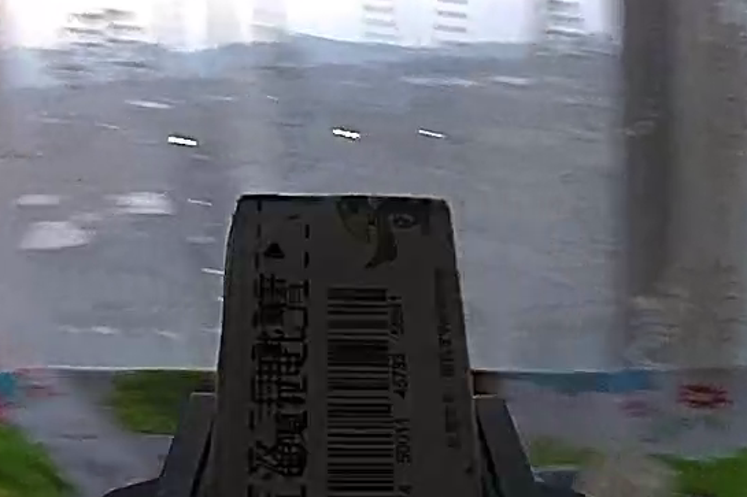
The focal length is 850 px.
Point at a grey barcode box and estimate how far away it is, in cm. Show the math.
Position in the image: (343, 445)
Opposite edges: (210, 457), (480, 457)
Size in pixels = 480 - 210 = 270 px
Physical size ≈ 3.4 cm
Depth = focal length × physical size / size in pixels = 850 × 3.4 / 270 = 10.7 cm
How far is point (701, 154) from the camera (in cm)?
70.3
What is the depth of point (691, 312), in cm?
71.8
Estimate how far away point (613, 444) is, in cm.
65.0
